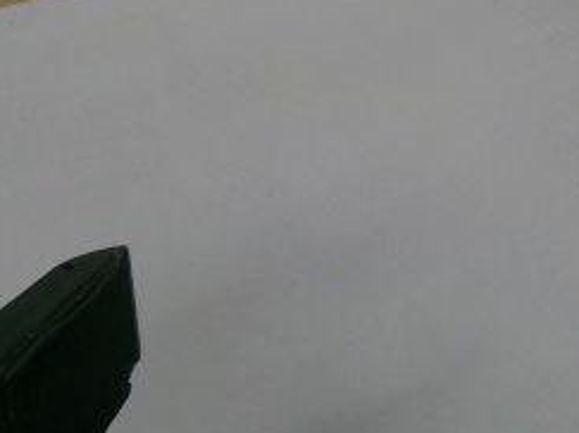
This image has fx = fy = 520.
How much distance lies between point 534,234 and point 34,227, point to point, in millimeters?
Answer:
Around 189 millimeters, point to point.
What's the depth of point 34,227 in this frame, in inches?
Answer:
The depth is 8.1 inches.
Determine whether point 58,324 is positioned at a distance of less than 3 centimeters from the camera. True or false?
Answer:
False.
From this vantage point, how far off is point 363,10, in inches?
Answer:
That's 12.4 inches.
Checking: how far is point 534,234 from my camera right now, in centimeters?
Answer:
Around 18.2 centimeters.
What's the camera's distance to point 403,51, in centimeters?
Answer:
I'd say 27.9 centimeters.
